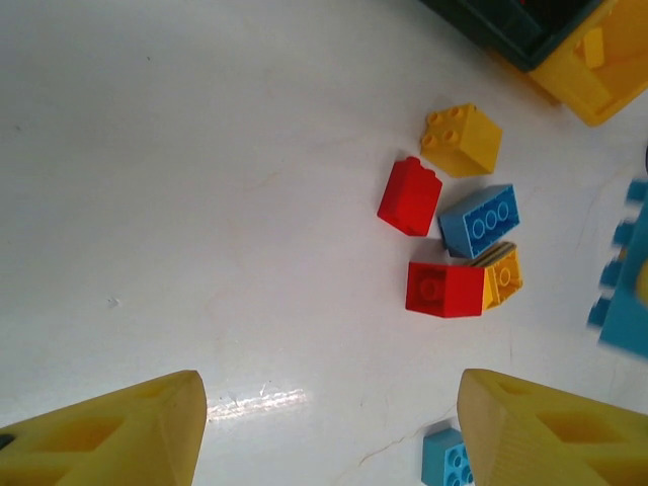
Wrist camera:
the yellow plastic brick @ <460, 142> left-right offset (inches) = 3.1 right
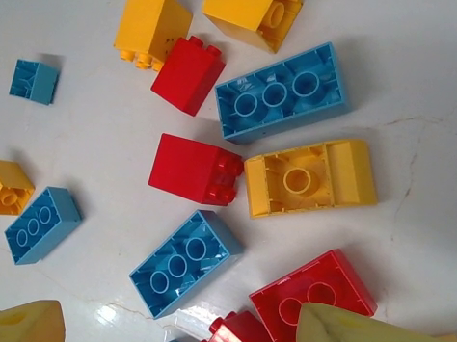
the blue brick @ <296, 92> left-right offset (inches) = 2.3 right
